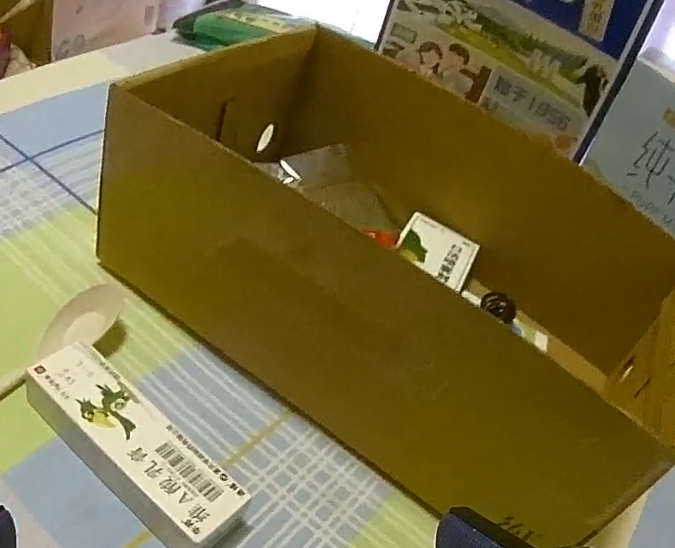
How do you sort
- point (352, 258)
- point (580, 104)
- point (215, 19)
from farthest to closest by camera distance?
point (215, 19) → point (580, 104) → point (352, 258)

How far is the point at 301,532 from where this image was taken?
0.307 meters

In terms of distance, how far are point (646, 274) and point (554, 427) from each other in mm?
210

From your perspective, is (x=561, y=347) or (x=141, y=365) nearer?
(x=141, y=365)

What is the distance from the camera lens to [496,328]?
26.6 cm

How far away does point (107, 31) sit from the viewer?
4.343ft

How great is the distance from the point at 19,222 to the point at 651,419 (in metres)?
0.411

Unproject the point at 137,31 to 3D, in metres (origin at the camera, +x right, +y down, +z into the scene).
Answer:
(-0.460, -0.603, 1.443)

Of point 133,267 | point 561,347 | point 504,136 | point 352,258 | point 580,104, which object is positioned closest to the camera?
point 352,258

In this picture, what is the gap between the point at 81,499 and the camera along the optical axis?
27.8 cm

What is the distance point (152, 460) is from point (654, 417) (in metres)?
0.252

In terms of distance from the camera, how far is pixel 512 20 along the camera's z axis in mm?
531

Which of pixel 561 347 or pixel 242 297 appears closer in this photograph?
pixel 242 297

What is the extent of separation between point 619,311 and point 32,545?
0.414 meters

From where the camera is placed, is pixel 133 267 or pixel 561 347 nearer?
pixel 133 267

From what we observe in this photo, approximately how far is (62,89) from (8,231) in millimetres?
214

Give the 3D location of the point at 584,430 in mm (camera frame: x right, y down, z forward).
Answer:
(111, 64, 264)

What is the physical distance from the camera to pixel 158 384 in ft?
1.138

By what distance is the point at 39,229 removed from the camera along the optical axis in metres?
0.408

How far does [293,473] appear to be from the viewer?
333mm

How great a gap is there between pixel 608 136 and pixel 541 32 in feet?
0.346

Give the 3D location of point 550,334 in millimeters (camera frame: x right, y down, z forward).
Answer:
(169, 43, 489)

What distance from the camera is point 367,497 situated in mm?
336
